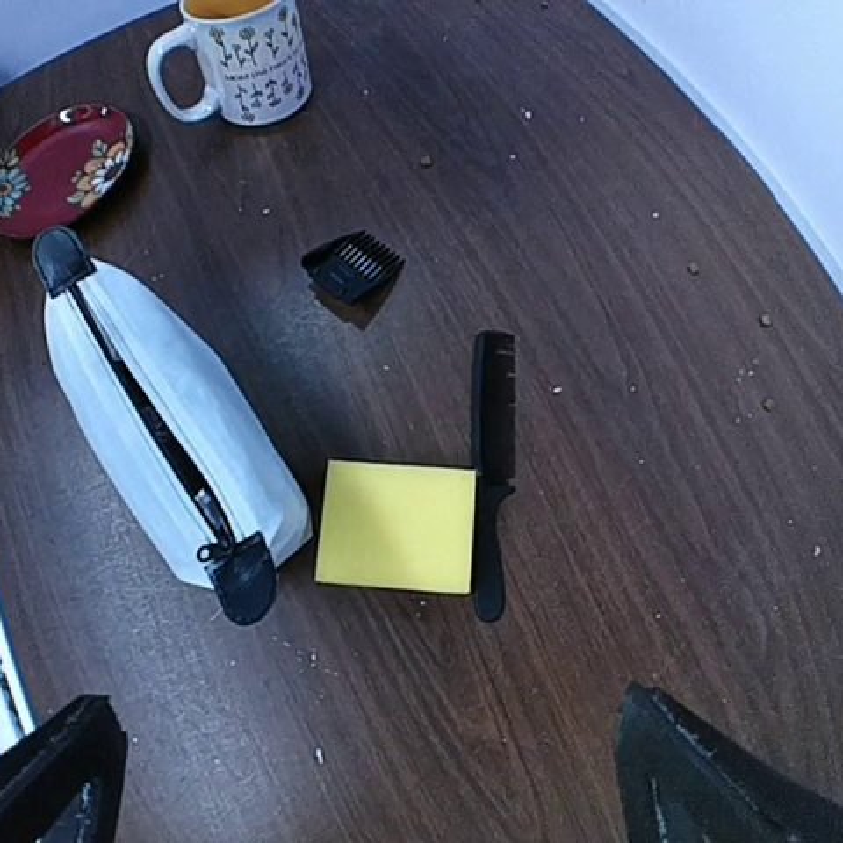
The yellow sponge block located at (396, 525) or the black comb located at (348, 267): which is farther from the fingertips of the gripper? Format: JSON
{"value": "black comb"}
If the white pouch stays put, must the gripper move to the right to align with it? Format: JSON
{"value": false}
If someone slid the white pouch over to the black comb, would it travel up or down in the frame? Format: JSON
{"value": "up"}
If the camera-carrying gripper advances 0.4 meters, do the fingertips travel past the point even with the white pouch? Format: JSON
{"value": true}
